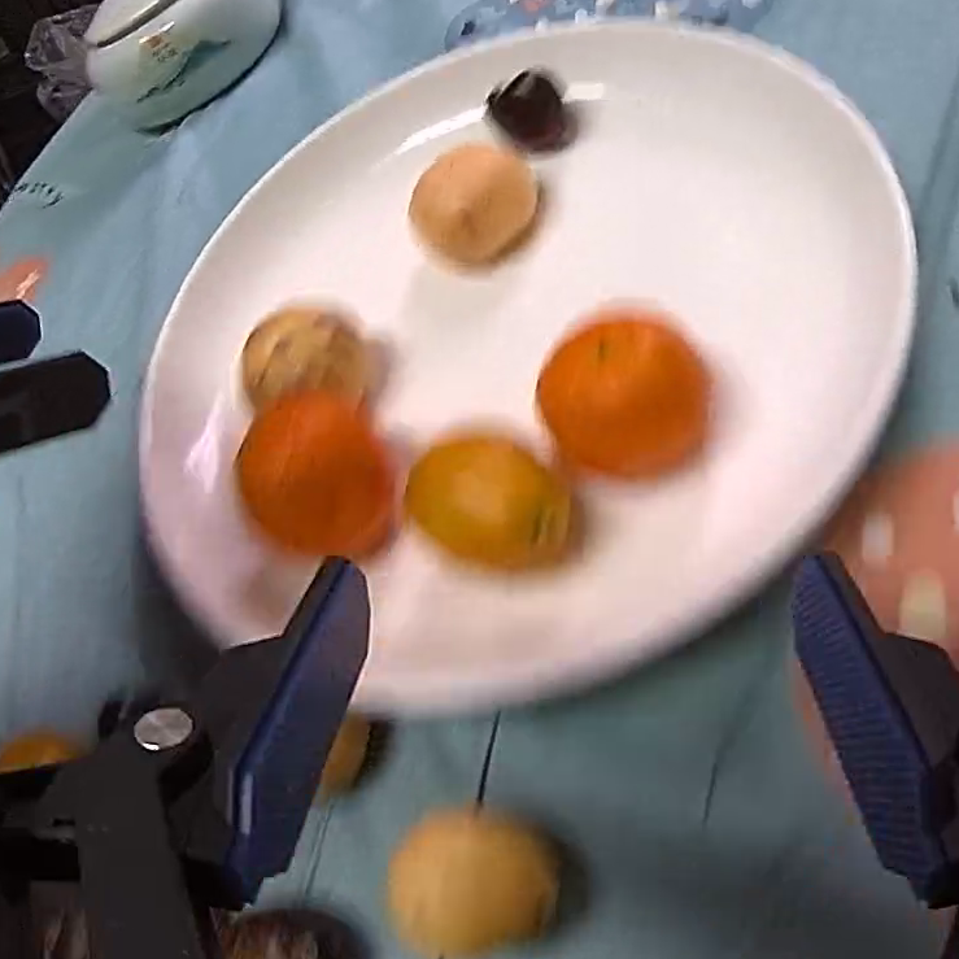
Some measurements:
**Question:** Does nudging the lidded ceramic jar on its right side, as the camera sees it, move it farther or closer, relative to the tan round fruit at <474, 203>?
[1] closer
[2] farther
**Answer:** 2

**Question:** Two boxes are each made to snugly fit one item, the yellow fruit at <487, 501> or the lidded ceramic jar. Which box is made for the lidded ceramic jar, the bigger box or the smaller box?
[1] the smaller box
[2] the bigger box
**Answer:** 2

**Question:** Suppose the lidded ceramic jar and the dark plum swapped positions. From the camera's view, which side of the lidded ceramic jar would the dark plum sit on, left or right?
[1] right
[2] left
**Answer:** 2

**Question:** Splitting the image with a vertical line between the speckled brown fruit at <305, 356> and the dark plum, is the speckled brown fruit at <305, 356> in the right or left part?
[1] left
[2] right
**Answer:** 1

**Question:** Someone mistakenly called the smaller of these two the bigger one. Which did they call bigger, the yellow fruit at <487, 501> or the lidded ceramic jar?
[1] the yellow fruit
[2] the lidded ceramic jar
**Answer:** 1

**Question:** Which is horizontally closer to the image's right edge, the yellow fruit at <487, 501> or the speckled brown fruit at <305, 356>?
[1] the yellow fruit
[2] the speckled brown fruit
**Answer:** 1

